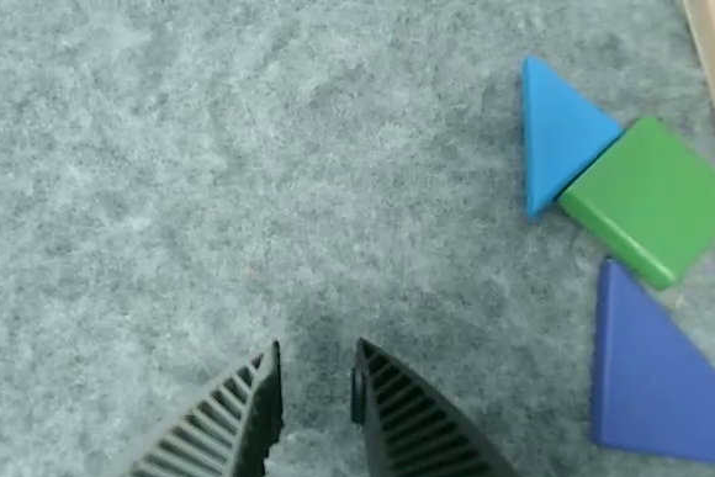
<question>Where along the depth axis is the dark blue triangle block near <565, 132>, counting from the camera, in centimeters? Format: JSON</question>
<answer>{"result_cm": 15.2}</answer>
